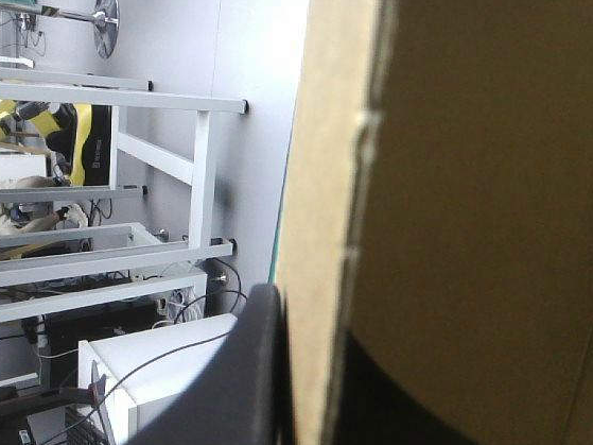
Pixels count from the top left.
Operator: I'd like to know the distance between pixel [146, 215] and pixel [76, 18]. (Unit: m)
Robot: 1.32
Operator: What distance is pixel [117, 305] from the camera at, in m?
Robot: 2.02
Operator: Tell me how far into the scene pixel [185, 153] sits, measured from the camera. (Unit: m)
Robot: 2.21
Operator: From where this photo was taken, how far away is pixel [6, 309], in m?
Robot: 1.60
